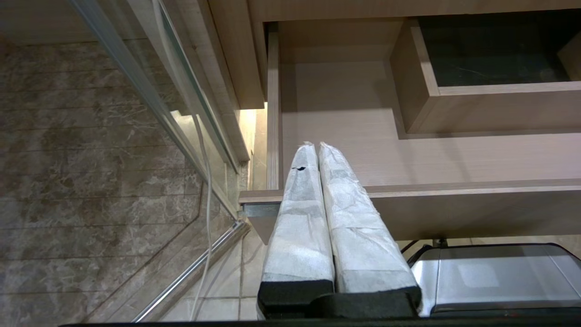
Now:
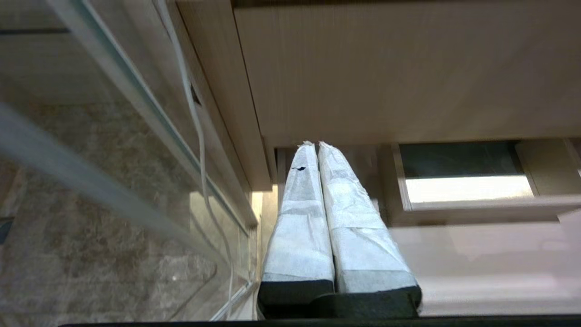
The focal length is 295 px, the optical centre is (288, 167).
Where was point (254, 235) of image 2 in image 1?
[244, 173]
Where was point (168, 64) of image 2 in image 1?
out of view
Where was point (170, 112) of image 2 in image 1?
out of view
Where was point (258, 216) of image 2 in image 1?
[250, 152]
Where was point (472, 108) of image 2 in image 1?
out of view
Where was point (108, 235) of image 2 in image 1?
[75, 176]
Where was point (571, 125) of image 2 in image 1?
out of view
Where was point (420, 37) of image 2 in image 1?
out of view
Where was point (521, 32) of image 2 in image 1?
out of view
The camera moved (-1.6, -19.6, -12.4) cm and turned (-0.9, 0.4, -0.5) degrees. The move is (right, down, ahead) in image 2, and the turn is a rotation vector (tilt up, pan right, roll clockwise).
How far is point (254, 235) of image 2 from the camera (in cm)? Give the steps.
In image 1: (244, 173)
Lens distortion: small
Corrected for the turn = (244, 173) rotated by (0.9, -0.4, 0.5) degrees = (242, 168)
Shift in y = 168 − 235 = -67 px
Pixels from centre = 168 − 167 = 1 px
Depth = (focal length × move down − pixels from centre × move ahead) ÷ shift = (295 × (-19.6) − 1 × (-12.4)) ÷ (-67) = (-5782 − (-12.4)) ÷ (-67) = -5769.6 ÷ (-67) = 86.1 cm
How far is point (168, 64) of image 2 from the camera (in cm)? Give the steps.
In image 1: out of view, so can't triangulate
Depth by eye ≈ 31.4 cm
